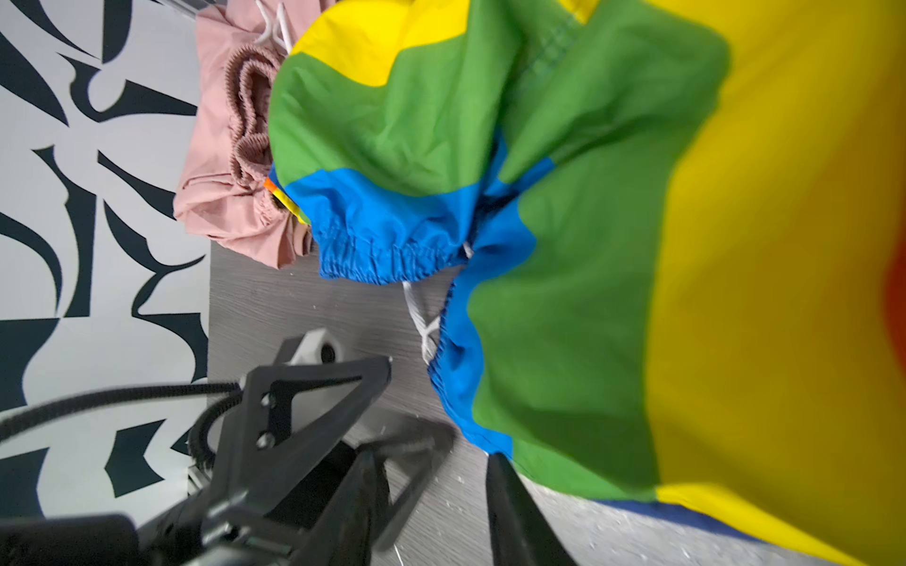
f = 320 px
The gripper needs to line up with the pink cloth located at (x=224, y=205); what side-to-side move does that take, in inches?
Answer:
left by 9.8 inches
Along the approach axis only, how far from the fingertips to the pink cloth located at (x=224, y=205), in inches?
Answer:
12.6 inches
